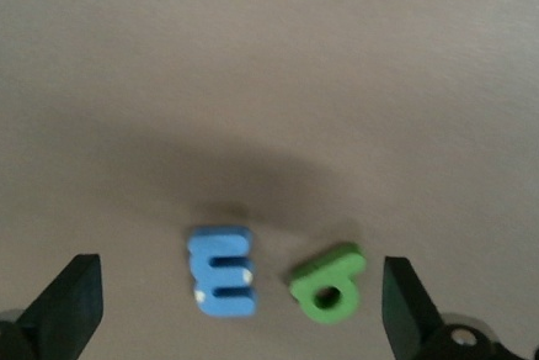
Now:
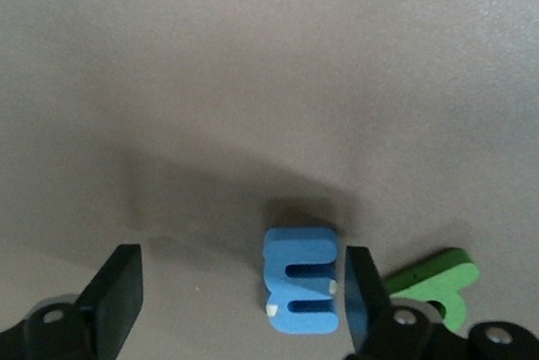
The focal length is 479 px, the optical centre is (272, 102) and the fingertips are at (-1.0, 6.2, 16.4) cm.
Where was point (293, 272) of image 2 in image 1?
[214, 263]
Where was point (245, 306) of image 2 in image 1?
[176, 291]
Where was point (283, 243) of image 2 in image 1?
[206, 238]
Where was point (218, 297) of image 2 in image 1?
[155, 284]
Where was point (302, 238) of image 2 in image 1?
[221, 234]
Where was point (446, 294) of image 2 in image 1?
[339, 280]
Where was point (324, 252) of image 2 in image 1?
[239, 246]
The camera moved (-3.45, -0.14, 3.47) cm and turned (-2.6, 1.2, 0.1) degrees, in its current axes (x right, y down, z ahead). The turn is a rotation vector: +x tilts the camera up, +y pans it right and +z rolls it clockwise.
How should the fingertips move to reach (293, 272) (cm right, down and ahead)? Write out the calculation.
Match in image 1: (214, 263)
Lens distortion: small
With the camera's turn undone = (214, 263) rotated by (2.6, -1.2, -0.1) degrees = (205, 240)
Parallax in x = 205 - 293 = -88 px
Pixels from centre = 205 - 272 = -67 px
Depth = (focal length * move right - pixels from centre * move ahead) / parallax = (479 * (-3.45) - (-67) * 3.47) / (-88) = (-1652.55 - (-232.49)) / (-88) = -1420.06 / (-88) = 16.1 cm
Right of the camera = (x - centre x) * depth / focal length = (293 - 272) * 16.1 / 479 = 0.7 cm
Down from the camera = (y - centre y) * depth / focal length = (272 - 102) * 16.1 / 479 = 5.7 cm
From the fingertips = (right, down, depth) - fingertips = (0.7, 5.7, 16.1) - (-1.0, 6.2, 16.4) = (1.7, -0.5, -0.3) cm
Between the fingers? yes
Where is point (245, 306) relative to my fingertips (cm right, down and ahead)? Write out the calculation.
Match in image 1: (176, 291)
Lens distortion: small
With the camera's turn undone = (176, 291) rotated by (2.6, -1.2, -0.1) degrees = (168, 267)
Parallax in x = 168 - 245 = -77 px
Pixels from centre = 168 - 272 = -104 px
Depth = (focal length * move right - pixels from centre * move ahead) / parallax = (479 * (-3.45) - (-104) * 3.47) / (-77) = (-1652.55 - (-360.88)) / (-77) = -1291.67 / (-77) = 16.8 cm
Right of the camera = (x - centre x) * depth / focal length = (245 - 272) * 16.8 / 479 = -0.9 cm
Down from the camera = (y - centre y) * depth / focal length = (306 - 102) * 16.8 / 479 = 7.2 cm
From the fingertips = (right, down, depth) - fingertips = (-0.9, 7.2, 16.8) - (-1.0, 6.2, 16.4) = (0.1, 1.0, 0.4) cm
Between the fingers? yes
